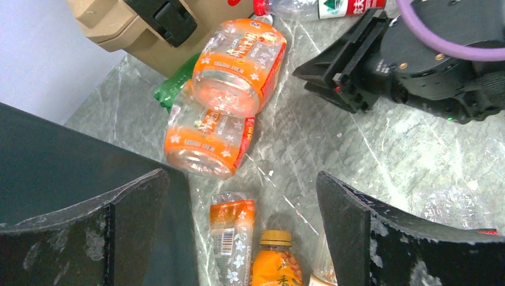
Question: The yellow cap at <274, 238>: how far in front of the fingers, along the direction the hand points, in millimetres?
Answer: 32 millimetres

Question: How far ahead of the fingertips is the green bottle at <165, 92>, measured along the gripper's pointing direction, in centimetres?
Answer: 25.3 centimetres

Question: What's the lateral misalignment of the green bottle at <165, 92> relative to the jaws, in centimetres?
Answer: left by 13.9 centimetres

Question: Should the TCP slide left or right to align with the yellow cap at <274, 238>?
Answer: right

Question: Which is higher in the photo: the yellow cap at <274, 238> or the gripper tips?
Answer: the gripper tips

